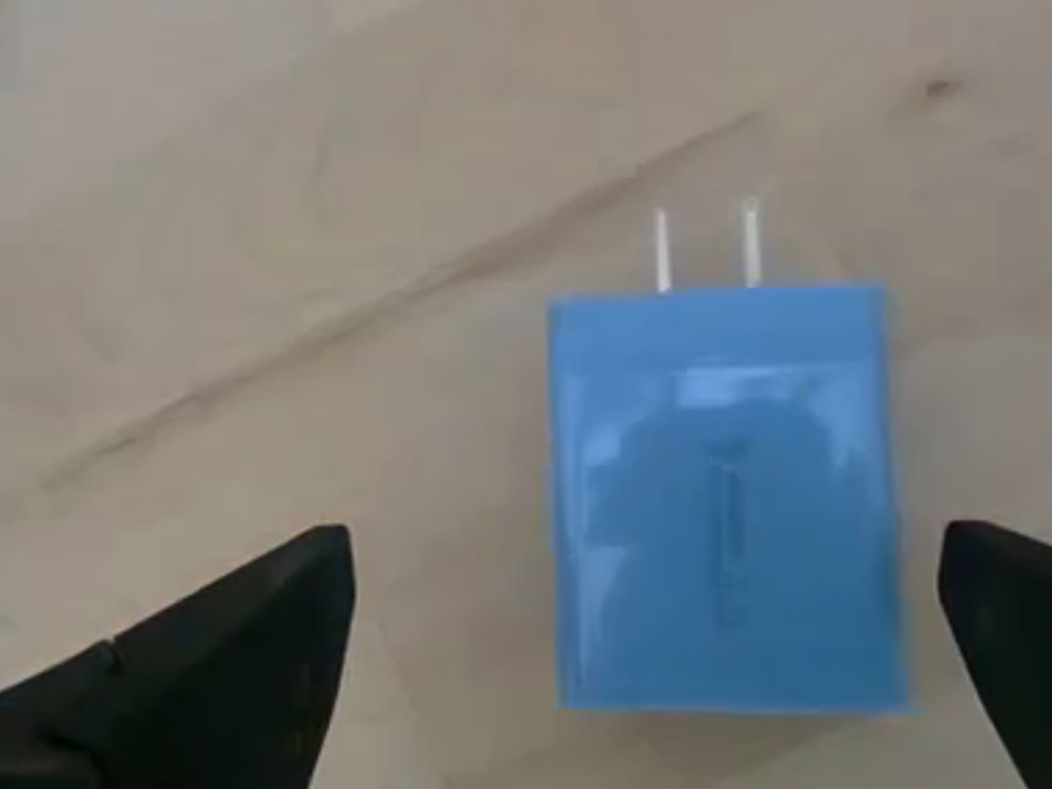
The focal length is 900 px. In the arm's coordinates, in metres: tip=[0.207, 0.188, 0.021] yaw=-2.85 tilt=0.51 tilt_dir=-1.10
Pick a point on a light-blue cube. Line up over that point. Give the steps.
Light-blue cube: pixel (721, 505)
Where the gripper would land: (644, 551)
Error right in the picture ≈ 0.009 m
Error up in the picture ≈ 0.006 m
Picture right, in the arm's axes = (cos(yaw), sin(yaw)) = (cos(-2.85), sin(-2.85)) = (-0.958, -0.287)
Picture up, in the arm's axes = (-sin(yaw), cos(yaw)) = (0.287, -0.958)
Move = error right × picture right + error up × picture up = 0.009 × (-0.958, -0.287) + 0.006 × (0.287, -0.958) = (-0.007, -0.008) m
Goal = tip + move = (0.207, 0.188) + (-0.007, -0.008) = (0.200, 0.180) m
Length of the move = √((-0.007)² + (-0.008)²) = 0.011 m
Lined up to begin with (within 0.02 m)? 0.011 < 0.02, so yes
